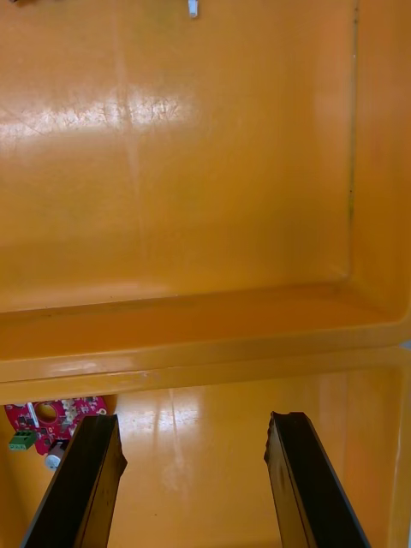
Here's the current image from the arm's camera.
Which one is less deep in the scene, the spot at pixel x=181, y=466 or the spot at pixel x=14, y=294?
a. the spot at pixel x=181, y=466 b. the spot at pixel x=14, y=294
b.

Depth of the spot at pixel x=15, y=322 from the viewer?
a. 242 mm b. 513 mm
a.

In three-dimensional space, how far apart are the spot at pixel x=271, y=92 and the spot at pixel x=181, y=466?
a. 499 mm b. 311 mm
b.

